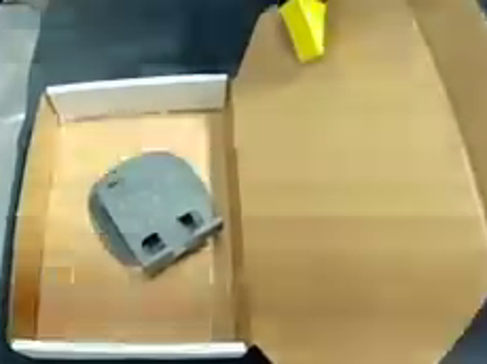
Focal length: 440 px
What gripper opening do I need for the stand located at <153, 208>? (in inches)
About 3.1 in across.

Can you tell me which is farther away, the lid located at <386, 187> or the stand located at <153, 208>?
The stand is further away.

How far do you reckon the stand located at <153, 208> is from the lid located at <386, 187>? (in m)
Close to 0.160 m.

